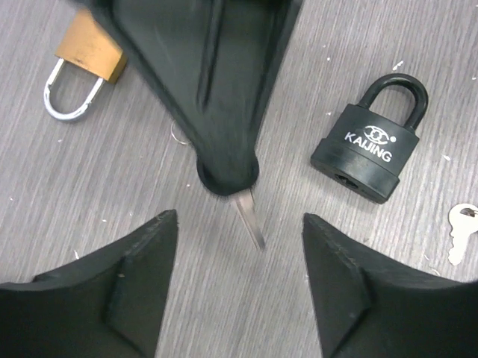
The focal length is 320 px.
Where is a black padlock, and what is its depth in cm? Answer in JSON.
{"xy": [369, 149], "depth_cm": 20.7}
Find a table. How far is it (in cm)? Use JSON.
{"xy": [2, 186], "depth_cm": 29.5}
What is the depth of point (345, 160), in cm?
20.7
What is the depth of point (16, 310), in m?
0.048
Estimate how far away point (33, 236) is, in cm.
28.0
